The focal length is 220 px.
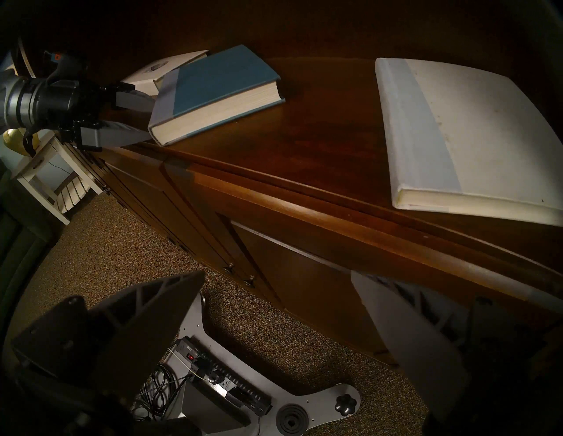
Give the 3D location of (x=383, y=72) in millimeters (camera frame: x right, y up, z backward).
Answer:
(119, 162, -216)

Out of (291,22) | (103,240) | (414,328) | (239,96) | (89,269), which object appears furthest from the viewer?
(103,240)

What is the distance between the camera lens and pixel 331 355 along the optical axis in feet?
2.327

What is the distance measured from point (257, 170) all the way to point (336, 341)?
28.73 inches

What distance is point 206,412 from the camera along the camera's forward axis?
528mm

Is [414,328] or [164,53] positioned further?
[164,53]

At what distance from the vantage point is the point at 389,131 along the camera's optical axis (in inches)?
6.30

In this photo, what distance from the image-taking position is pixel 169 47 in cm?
47.2

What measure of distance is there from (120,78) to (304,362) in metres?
1.051

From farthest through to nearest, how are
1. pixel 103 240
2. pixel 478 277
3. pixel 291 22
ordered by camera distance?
pixel 103 240 > pixel 291 22 > pixel 478 277

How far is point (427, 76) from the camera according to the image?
197 millimetres

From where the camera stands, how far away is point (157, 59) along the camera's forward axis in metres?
0.524

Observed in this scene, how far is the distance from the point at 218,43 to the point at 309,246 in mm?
473

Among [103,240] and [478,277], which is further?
[103,240]

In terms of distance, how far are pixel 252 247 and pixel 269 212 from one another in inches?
5.34

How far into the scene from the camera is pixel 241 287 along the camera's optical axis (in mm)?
924

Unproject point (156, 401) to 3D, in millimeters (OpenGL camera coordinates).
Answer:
(-428, -655, -612)

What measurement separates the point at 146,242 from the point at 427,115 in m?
1.362

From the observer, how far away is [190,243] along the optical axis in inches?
24.59

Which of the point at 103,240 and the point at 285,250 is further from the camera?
the point at 103,240

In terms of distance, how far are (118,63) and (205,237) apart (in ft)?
1.718

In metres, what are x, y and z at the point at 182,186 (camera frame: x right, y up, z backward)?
(-0.117, 0.036, -0.256)

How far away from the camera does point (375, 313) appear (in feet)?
0.275
